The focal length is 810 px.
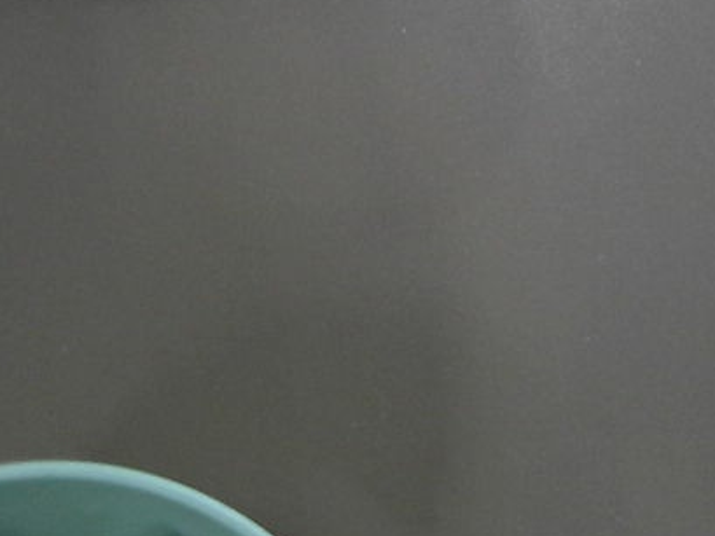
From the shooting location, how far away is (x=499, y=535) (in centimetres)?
20.1

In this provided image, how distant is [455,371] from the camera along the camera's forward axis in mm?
206

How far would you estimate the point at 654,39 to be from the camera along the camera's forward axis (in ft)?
0.712

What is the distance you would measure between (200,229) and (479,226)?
0.073 metres

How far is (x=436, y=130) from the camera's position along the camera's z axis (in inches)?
8.41

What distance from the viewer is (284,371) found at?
0.675 ft

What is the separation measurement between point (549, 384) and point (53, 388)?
0.124m

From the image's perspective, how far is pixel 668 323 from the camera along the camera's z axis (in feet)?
0.681

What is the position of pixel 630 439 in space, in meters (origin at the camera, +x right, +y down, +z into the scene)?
(0.068, 0.042, 0.204)

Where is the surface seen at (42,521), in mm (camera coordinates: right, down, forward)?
(-71, 57, 188)

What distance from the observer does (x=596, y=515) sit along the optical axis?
0.202 metres

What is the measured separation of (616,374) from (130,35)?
156mm

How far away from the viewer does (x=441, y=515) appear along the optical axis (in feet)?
0.662

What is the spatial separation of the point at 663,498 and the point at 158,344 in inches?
5.15

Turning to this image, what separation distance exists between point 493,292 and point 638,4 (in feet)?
0.297

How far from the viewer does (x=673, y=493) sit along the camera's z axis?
20.3 cm

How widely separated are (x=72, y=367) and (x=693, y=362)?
156mm

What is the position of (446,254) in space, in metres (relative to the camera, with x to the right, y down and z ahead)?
(0.023, -0.004, 0.209)
